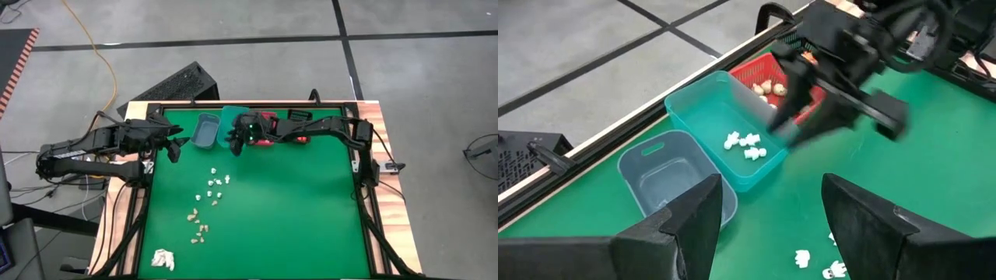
Q: Work out how far the gripper fingertips are from the red bin at pixel column 763, row 84.
A: About 416 millimeters straight-line.
Q: Compute the lateral displacement of the teal bin at pixel column 695, row 117 from the center of the fingertips.
A: For the teal bin at pixel column 695, row 117: 106 millimeters left.
Q: how much further does the gripper need to advance to be level with the teal bin at pixel column 695, row 117
A: 338 millimeters forward.
